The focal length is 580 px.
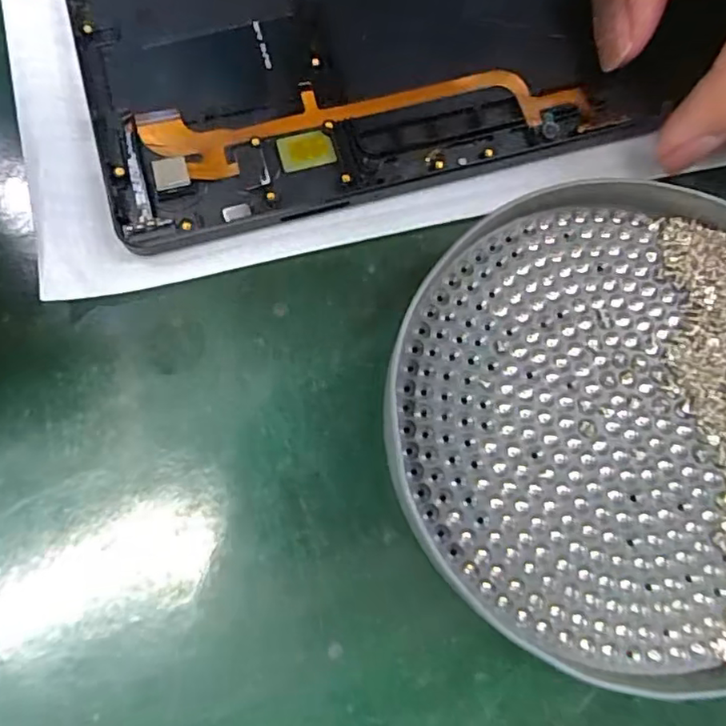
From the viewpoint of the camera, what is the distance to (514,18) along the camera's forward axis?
0.559 feet

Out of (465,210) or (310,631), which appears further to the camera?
(465,210)

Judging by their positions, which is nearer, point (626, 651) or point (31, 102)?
point (626, 651)

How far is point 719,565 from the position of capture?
0.132 metres

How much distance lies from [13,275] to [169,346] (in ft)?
0.150

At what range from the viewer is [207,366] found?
14.6 centimetres

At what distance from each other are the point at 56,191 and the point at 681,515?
0.569ft

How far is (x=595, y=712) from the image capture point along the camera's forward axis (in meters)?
0.131

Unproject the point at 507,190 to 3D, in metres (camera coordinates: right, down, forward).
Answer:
(0.040, -0.048, 0.159)

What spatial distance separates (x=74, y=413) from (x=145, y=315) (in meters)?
0.030

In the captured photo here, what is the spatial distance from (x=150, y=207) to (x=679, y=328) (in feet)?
0.454

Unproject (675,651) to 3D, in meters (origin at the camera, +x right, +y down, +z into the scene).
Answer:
(0.068, 0.063, 0.128)

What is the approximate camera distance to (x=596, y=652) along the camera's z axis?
0.419 feet

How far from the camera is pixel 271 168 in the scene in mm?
157

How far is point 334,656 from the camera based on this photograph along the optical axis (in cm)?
13.4

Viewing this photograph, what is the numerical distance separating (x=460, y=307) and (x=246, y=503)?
7.1 cm

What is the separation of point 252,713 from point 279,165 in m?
0.135

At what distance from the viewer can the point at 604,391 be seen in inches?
5.55

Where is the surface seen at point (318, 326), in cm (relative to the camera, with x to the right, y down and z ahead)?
(-1.1, -1.0, 15.1)

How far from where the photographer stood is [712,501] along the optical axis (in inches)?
5.34

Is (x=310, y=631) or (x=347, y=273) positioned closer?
(x=310, y=631)
